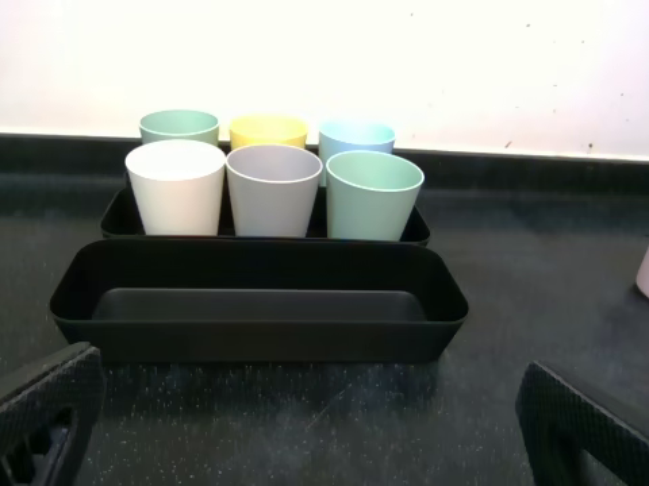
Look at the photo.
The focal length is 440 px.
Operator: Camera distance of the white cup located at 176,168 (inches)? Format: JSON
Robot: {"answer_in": 14.3}
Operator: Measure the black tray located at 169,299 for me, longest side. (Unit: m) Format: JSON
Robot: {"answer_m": 0.267}
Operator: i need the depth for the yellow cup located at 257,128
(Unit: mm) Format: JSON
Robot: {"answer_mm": 439}
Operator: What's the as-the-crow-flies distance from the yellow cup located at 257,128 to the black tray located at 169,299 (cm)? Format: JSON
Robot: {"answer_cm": 19.9}
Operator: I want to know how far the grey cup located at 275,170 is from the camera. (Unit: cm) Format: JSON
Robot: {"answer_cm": 38.0}
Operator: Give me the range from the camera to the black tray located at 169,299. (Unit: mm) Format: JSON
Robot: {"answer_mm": 333}
